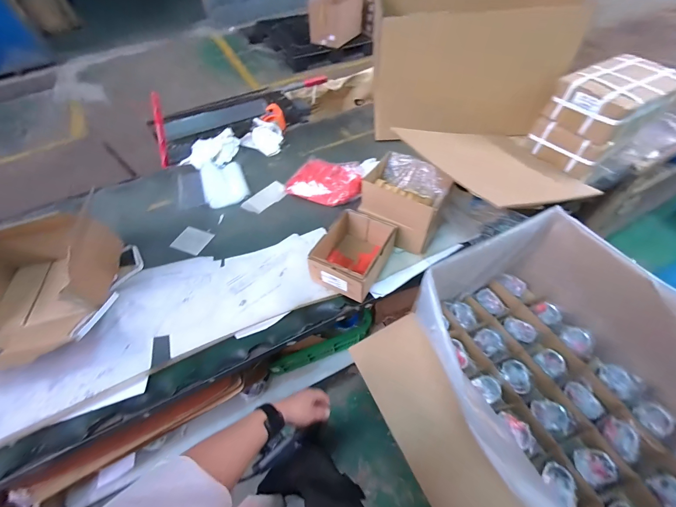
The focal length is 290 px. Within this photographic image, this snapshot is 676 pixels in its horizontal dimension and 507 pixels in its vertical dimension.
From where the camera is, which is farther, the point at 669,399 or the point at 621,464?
the point at 669,399

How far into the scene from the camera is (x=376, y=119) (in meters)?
1.088

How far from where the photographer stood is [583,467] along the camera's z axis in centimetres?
60.3

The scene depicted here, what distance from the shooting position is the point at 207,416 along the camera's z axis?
36.02 inches

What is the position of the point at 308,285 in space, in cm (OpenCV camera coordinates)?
(-7.8, 8.4, 77.4)

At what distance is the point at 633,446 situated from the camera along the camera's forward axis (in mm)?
612

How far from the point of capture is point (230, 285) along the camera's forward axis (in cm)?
78.0

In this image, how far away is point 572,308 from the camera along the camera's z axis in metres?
0.765

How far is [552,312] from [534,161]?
0.532 metres

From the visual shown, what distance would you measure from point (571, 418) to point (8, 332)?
53.46 inches

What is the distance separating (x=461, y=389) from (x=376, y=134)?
90.1 cm

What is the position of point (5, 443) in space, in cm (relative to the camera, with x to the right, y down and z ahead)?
(-65.9, 37.6, 57.8)

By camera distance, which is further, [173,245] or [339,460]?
[339,460]

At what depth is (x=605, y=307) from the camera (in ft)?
2.240

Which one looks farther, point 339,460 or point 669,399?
point 339,460

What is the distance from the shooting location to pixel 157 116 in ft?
3.292

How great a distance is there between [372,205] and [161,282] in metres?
0.602

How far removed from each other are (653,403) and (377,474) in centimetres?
90.5

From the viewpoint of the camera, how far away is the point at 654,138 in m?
1.050

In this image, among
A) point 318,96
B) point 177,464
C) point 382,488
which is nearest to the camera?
point 177,464

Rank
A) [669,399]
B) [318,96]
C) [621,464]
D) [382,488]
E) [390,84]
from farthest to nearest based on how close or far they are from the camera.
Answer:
[318,96] → [382,488] → [390,84] → [669,399] → [621,464]

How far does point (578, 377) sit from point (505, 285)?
264mm

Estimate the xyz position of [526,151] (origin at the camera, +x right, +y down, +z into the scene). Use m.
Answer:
(0.657, -0.355, 1.019)
